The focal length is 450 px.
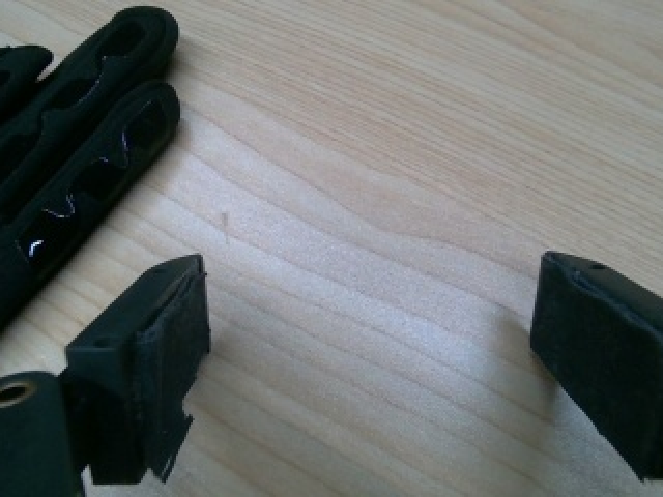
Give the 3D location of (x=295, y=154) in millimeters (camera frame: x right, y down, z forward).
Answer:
(-11, -28, 132)

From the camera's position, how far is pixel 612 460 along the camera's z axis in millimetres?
92

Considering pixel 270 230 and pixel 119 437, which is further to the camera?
pixel 270 230

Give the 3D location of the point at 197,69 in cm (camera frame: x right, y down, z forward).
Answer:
(-4.5, -6.0, 15.0)

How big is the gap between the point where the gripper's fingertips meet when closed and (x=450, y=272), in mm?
21

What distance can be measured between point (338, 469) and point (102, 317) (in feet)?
0.181

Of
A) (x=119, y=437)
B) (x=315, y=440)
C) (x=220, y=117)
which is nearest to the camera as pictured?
(x=119, y=437)

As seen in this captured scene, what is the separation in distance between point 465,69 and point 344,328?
10.0cm

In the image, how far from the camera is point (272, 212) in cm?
12.2

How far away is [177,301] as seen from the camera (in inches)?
2.90

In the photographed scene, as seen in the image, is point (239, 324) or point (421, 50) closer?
point (239, 324)

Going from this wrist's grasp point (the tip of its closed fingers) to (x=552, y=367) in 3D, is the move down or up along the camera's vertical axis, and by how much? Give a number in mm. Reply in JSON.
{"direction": "down", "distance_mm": 17}

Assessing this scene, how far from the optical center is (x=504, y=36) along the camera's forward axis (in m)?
0.160

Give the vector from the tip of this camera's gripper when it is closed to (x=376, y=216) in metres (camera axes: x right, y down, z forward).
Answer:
(0.003, -0.015, 0.009)

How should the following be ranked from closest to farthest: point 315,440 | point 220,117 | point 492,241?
point 315,440
point 492,241
point 220,117

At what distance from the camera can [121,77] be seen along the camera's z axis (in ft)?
0.413

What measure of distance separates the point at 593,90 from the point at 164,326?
0.493 ft

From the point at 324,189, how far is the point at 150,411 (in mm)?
77

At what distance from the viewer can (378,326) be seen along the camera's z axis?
106 millimetres

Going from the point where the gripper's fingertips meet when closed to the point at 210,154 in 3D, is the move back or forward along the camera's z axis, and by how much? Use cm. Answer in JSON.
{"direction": "forward", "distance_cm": 1.9}

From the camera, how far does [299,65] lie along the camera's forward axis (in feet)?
0.497

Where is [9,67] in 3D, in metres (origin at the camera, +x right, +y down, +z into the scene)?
(-0.090, -0.051, 0.125)

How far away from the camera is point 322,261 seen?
4.50 inches

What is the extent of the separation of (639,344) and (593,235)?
0.065 meters

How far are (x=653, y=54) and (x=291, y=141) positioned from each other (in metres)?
0.131

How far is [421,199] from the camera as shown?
0.124 meters

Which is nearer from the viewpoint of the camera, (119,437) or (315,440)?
(119,437)
